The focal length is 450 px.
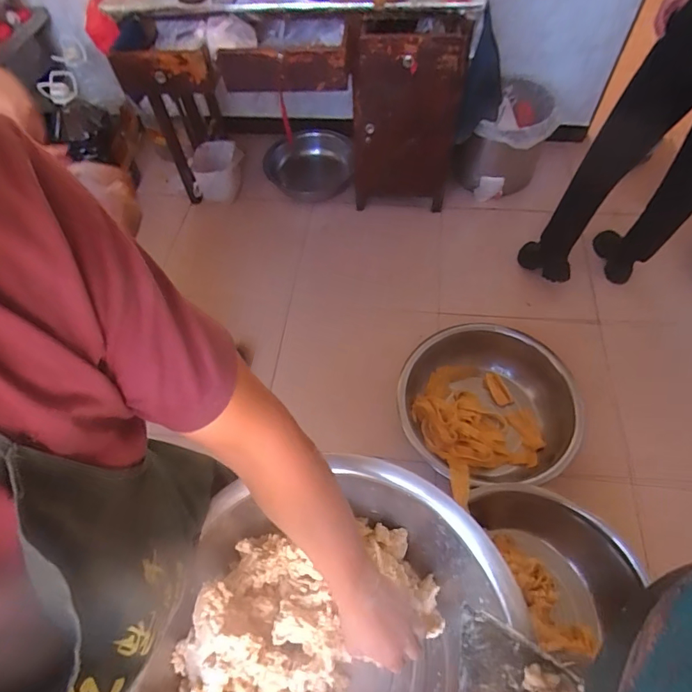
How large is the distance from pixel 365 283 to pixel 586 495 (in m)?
1.069

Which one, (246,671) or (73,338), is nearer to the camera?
(73,338)

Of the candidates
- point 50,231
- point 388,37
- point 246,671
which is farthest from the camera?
point 388,37

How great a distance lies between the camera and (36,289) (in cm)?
22.9

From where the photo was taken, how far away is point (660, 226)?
1606 millimetres

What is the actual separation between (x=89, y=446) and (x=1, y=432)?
2.68 inches

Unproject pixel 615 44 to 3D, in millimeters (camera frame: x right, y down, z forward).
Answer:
(1121, -1254, 1856)

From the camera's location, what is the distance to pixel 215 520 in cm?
56.4

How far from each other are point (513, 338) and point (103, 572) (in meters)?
1.368

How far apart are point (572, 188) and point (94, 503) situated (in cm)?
179.5

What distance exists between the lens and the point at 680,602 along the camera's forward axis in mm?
245

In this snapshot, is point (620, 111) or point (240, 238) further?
point (240, 238)

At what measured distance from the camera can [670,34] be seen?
1.151 meters

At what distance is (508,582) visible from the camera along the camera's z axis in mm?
541

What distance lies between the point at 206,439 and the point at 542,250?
160.7cm

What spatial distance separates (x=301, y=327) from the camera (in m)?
1.909

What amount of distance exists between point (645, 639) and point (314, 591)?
421 millimetres

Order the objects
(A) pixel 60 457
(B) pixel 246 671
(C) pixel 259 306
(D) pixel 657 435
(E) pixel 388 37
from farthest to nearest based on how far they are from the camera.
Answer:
(C) pixel 259 306 → (D) pixel 657 435 → (E) pixel 388 37 → (B) pixel 246 671 → (A) pixel 60 457

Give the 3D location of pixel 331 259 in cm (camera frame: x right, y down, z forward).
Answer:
(-5.9, -35.8, 184.4)

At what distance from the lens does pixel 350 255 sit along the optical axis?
1832 mm

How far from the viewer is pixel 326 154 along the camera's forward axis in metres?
2.083

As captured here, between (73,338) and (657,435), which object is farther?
(657,435)

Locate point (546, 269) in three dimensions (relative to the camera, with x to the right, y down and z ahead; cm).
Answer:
(74.1, -28.2, 164.9)
